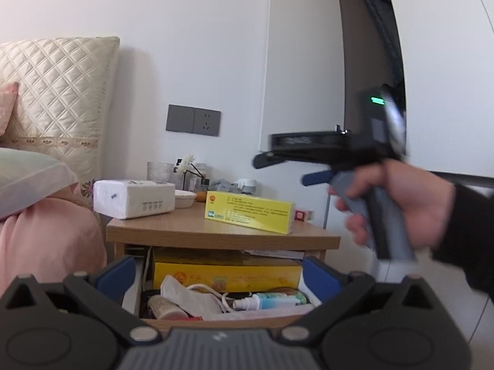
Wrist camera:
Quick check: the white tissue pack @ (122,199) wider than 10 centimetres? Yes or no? No
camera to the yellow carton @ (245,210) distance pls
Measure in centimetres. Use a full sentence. The distance from the camera to the yellow carton @ (245,210) is 45.3 centimetres.
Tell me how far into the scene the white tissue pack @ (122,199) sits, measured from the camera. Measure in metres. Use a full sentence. From the viewpoint of this photo, the white tissue pack @ (122,199) is 0.391 metres away.
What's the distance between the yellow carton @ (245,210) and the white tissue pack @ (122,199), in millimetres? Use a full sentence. The actual distance between the yellow carton @ (245,210) and the white tissue pack @ (122,199) is close to 212 millimetres.
